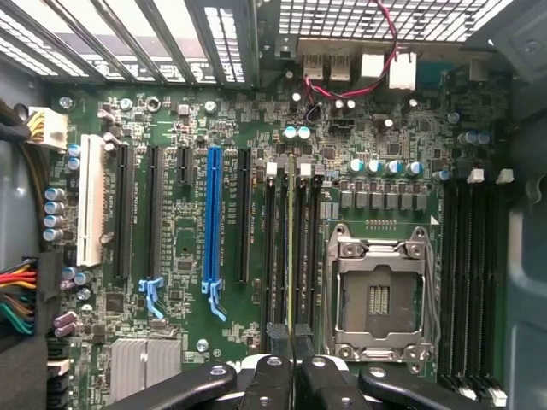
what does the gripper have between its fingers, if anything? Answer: a thin green strip, seen edge-on
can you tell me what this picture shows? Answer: it's a top-down view into an open computer case with a green motherboard, several slots, an empty cpu socket and a black gripper reaching in from the bottom.
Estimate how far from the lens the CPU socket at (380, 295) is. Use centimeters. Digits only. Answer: 23.5
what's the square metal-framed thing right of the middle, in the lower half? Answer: it's an empty cpu socket with a metal frame around it.
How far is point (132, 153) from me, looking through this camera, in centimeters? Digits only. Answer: 23.1
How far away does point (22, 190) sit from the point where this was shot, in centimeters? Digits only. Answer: 22.0
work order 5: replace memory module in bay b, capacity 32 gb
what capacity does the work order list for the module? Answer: the work order lists 32 gb.
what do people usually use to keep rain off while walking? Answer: an umbrella
